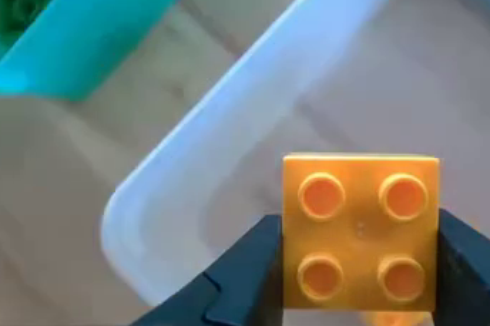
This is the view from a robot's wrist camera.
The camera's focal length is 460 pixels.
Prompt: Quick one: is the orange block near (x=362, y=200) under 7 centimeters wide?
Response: Yes.

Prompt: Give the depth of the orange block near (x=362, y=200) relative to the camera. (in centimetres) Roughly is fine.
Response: 9 centimeters.

